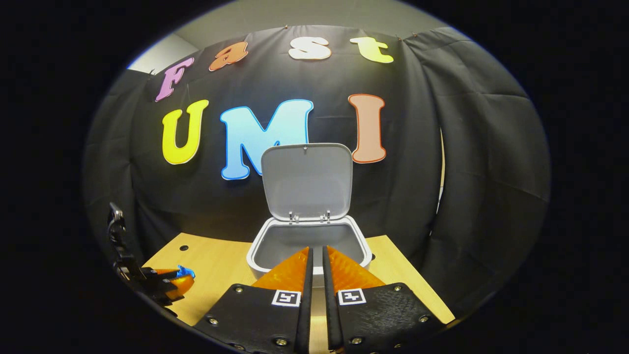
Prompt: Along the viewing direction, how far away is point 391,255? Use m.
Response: about 0.515 meters

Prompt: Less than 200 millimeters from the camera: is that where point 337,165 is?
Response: no

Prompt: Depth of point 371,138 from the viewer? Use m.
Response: about 0.553 meters

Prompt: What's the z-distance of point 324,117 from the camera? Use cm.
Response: about 51.7 centimeters

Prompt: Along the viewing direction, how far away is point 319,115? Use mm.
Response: about 514 millimeters

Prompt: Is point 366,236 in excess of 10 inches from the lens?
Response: yes

